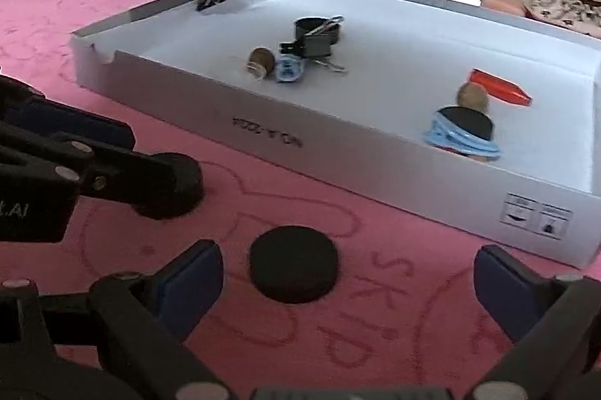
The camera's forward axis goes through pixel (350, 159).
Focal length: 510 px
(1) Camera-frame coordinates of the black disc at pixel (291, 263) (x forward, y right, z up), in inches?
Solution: (7.0, -0.8, -1.9)
